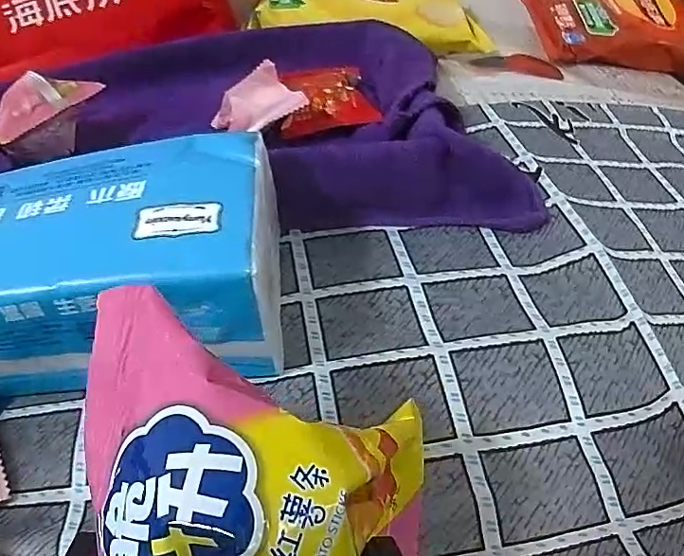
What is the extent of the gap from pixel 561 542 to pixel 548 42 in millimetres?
417

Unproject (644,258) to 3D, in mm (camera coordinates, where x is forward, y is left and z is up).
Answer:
(242, -138, 15)

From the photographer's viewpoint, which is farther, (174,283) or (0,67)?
(0,67)

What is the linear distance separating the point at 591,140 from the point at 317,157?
0.591 ft

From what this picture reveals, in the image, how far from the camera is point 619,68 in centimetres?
44.8

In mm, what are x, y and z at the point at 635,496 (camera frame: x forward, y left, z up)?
(159, -96, -62)

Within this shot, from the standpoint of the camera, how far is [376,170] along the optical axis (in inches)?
9.76

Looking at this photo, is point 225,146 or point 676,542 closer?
point 676,542

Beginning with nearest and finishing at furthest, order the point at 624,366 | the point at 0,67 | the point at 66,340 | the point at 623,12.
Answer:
the point at 66,340, the point at 624,366, the point at 0,67, the point at 623,12

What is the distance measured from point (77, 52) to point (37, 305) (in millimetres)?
312

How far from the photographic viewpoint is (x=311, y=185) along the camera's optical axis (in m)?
0.249

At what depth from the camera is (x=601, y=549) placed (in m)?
0.146

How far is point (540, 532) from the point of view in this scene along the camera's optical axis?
0.153 metres

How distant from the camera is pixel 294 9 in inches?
16.25

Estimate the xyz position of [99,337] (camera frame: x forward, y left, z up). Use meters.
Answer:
(0.117, 0.051, -0.012)

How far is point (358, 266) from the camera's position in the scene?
243 millimetres

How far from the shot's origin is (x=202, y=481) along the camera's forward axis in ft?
0.268

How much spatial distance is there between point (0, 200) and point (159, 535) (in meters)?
0.172

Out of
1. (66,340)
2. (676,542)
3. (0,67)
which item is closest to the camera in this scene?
(676,542)

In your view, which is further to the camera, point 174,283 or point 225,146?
point 225,146

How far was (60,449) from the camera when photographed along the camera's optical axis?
17.9 cm

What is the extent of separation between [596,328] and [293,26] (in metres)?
0.302

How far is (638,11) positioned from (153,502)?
1.787 feet
